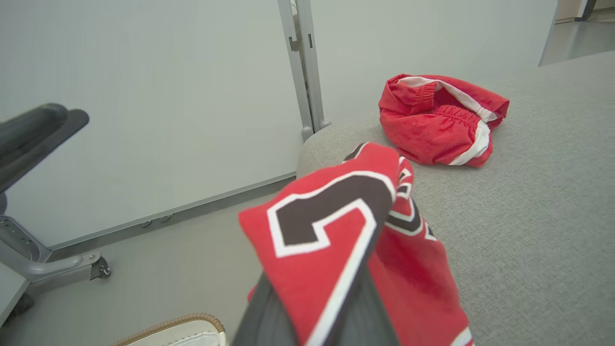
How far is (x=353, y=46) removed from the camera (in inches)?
28.66

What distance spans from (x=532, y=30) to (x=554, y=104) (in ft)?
2.458

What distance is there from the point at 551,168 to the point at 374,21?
2.106ft

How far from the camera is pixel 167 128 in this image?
0.720 m

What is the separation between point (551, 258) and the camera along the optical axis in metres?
0.211

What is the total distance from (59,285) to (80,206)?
0.972ft

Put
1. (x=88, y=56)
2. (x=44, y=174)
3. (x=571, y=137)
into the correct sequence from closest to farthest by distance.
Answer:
(x=571, y=137)
(x=88, y=56)
(x=44, y=174)

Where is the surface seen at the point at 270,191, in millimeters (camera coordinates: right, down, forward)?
(-154, 2, 975)

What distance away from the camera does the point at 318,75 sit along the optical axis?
74.9 cm

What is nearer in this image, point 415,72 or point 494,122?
point 494,122

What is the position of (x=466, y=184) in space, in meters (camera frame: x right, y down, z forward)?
(0.202, -0.007, 0.299)

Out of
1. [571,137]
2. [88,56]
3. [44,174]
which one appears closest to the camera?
[571,137]

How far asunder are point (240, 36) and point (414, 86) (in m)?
0.514

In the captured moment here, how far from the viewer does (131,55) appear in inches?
23.25

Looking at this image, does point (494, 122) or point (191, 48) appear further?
point (191, 48)

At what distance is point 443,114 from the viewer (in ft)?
1.069

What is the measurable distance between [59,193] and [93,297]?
35.5cm

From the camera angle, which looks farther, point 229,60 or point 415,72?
point 415,72

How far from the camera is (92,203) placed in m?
0.792

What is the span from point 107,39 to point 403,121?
714 millimetres

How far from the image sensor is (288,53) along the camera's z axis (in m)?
0.691

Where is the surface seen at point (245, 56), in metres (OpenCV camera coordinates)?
(-0.175, -0.378, 0.666)

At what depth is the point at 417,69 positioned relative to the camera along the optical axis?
821 mm
